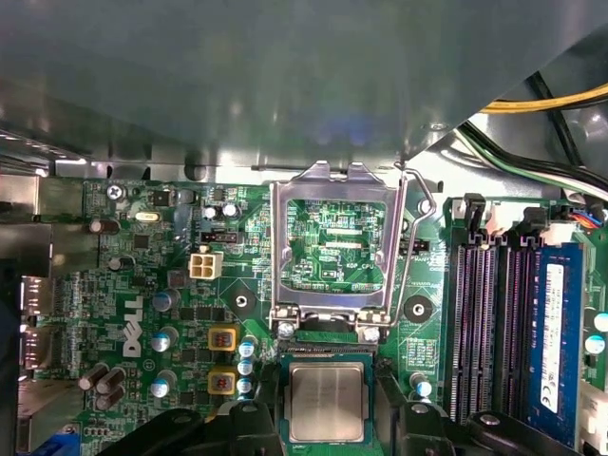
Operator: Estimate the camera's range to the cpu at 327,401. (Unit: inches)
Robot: 5.9
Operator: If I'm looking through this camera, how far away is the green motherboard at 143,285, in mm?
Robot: 161
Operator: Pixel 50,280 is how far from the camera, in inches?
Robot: 6.1
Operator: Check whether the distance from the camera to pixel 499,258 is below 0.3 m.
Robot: yes
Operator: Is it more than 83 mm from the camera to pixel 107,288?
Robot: yes
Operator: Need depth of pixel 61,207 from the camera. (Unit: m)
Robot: 0.146
